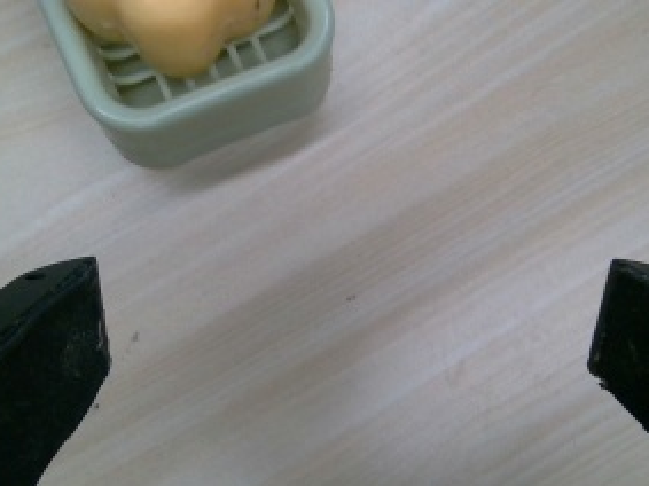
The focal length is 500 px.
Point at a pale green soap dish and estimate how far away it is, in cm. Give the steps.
Position in the image: (166, 118)
Opposite edges: (74, 83), (326, 83)
Size in the image = 326 - 74 = 252 px
Real size ≈ 7.8 cm
Distance from the camera = focal length × real size / size in the image = 500 × 7.8 / 252 = 15.5 cm
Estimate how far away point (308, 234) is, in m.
0.18
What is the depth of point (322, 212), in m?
0.18
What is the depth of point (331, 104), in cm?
18.8
